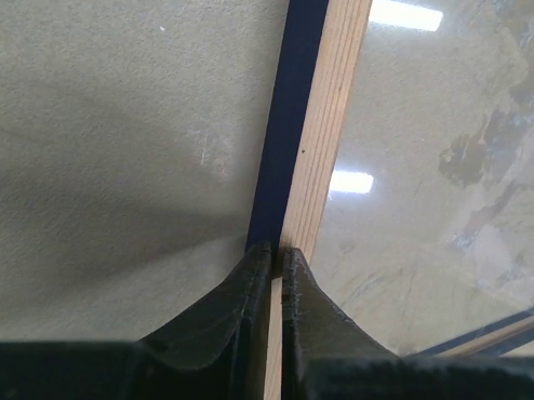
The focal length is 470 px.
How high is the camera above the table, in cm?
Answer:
12.3 cm.
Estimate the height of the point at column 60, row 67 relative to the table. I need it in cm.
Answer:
0.0 cm.
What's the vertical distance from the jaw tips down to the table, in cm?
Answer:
1.7 cm.
